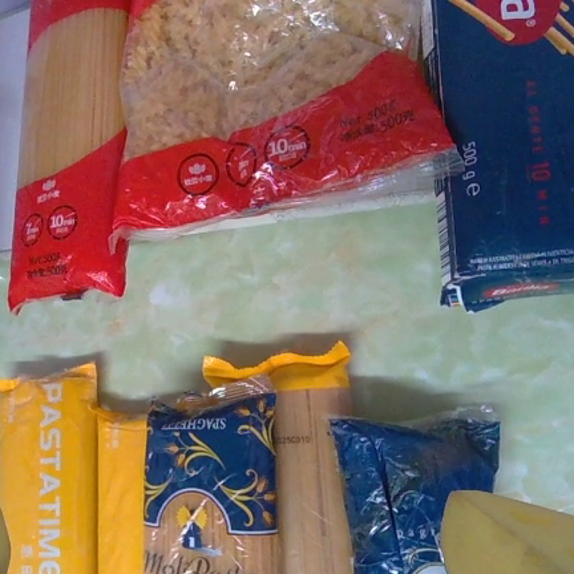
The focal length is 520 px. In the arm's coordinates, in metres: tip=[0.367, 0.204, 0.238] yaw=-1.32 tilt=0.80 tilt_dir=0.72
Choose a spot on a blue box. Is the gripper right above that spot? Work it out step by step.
Blue box: at (533, 76)
Going straight down, the gripper lands at: (380, 479)
Error right in the image: about 0.083 m
Error up in the image: about 0.152 m
Image right, in the arm's axes = (cos(yaw), sin(yaw)) = (cos(-1.32), sin(-1.32)) = (0.248, -0.969)
Image up, in the arm's axes = (-sin(yaw), cos(yaw)) = (0.969, 0.248)
Move = error right * image right + error up * image up = 0.083 * (0.248, -0.969) + 0.152 * (0.969, 0.248) = (0.168, -0.043) m
Goal = tip + move = (0.367, 0.204) + (0.168, -0.043) = (0.535, 0.161) m
Length of the move = sqrt(0.168^2 + (-0.043)^2) = 0.173 m
Lined up (within 0.02 m)? 0.173 >= 0.02, so no
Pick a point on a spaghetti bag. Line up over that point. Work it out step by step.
Spaghetti bag: at (211, 497)
Going straight down, the gripper lands at: (380, 479)
Error right in the image: about -0.087 m
Error up in the image: about -0.008 m
Image right, in the arm's axes = (cos(yaw), sin(yaw)) = (cos(-1.32), sin(-1.32)) = (0.248, -0.969)
Image up, in the arm's axes = (-sin(yaw), cos(yaw)) = (0.969, 0.248)
Move = error right * image right + error up * image up = -0.087 * (0.248, -0.969) + (-0.008) * (0.969, 0.248) = (-0.029, 0.082) m
Goal = tip + move = (0.367, 0.204) + (-0.029, 0.082) = (0.338, 0.286) m
Length of the move = sqrt((-0.029)^2 + 0.082^2) = 0.087 m
Lined up before moving (within 0.02 m)? 0.087 >= 0.02, so no
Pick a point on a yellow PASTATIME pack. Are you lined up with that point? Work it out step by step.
Yellow PASTATIME pack: at (48, 421)
Going straight down, the gripper lands at: (380, 479)
Error right in the image: about -0.221 m
Error up in the image: about 0.039 m
Image right, in the arm's axes = (cos(yaw), sin(yaw)) = (cos(-1.32), sin(-1.32)) = (0.248, -0.969)
Image up, in the arm's axes = (-sin(yaw), cos(yaw)) = (0.969, 0.248)
Move = error right * image right + error up * image up = -0.221 * (0.248, -0.969) + 0.039 * (0.969, 0.248) = (-0.017, 0.224) m
Goal = tip + move = (0.367, 0.204) + (-0.017, 0.224) = (0.350, 0.428) m
Length of the move = sqrt((-0.017)^2 + 0.224^2) = 0.225 m
Lined up (within 0.02 m)? 0.225 >= 0.02, so no
